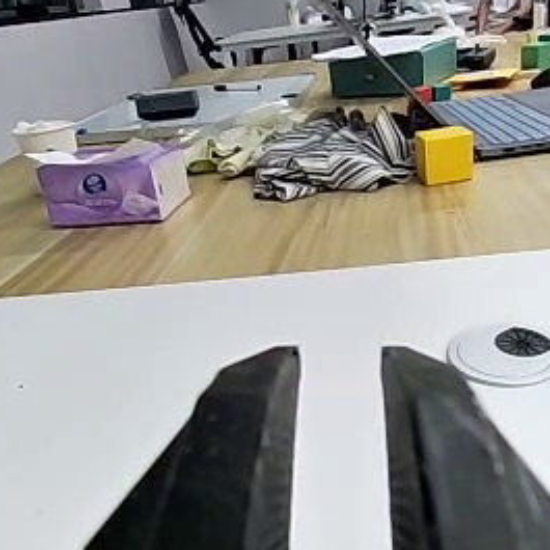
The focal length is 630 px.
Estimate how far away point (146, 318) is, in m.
0.393
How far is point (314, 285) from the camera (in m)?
0.403
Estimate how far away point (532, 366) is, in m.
0.302
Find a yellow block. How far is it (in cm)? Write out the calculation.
Pixel: (445, 150)
Edges: (418, 158), (472, 153)
Span in pixels = sqrt((472 - 418)**2 + (158 - 153)**2) = 54 px
Physical span ~ 5.3 cm
Distance from the camera = focal length * physical span / span in pixels = 630 * 5.3 / 54 = 61.8 cm
